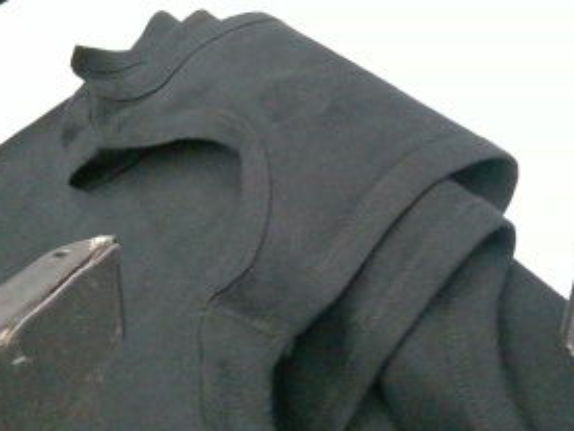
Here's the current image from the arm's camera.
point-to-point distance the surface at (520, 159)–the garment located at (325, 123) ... 91 mm.
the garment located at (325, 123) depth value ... 196 mm.
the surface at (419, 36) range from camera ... 265 mm.
